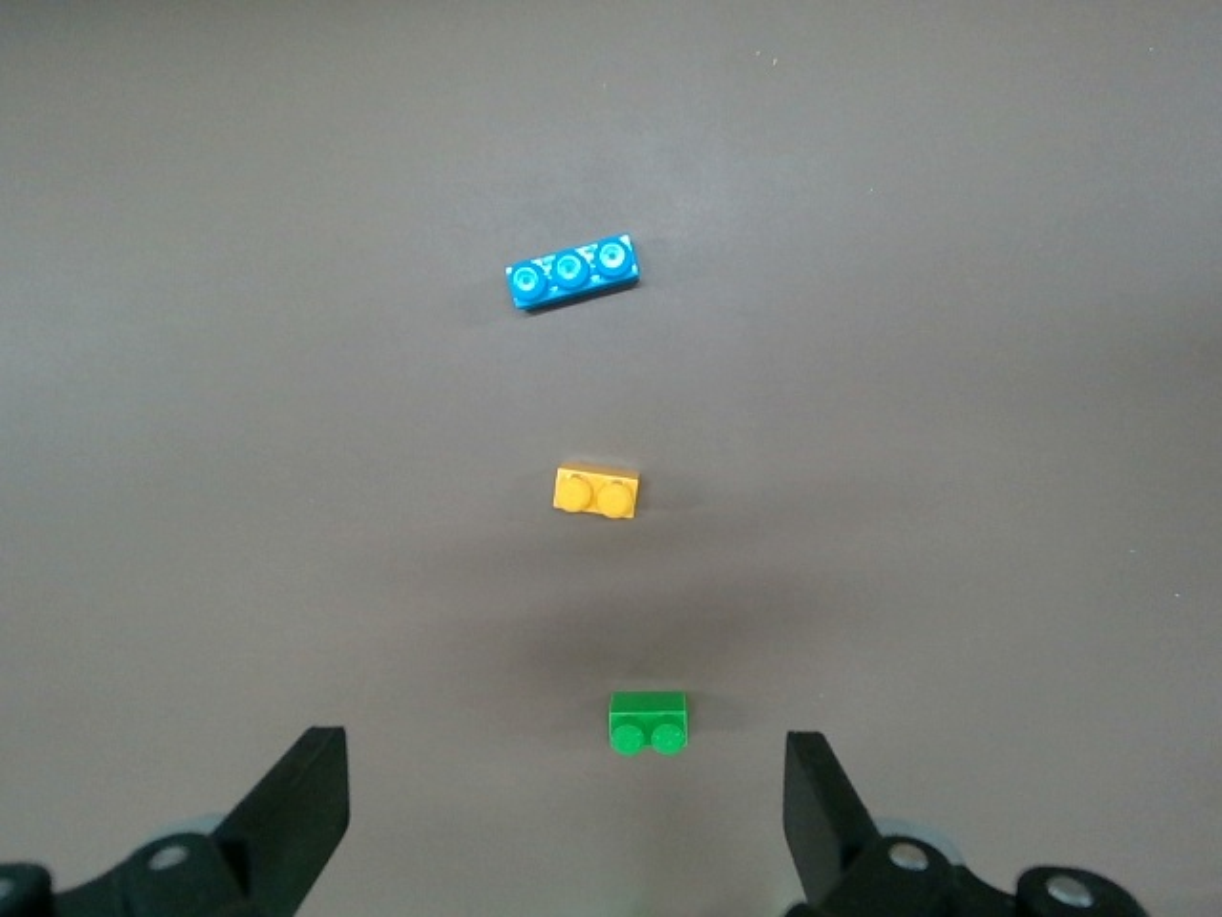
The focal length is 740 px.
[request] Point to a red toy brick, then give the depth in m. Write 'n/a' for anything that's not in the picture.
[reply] n/a
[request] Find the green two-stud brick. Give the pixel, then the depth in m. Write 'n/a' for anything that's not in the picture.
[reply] (x=648, y=723), 0.595 metres
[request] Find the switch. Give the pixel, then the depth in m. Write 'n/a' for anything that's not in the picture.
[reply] n/a
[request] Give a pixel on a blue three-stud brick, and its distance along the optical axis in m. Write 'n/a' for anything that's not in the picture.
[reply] (x=569, y=277), 0.534 metres
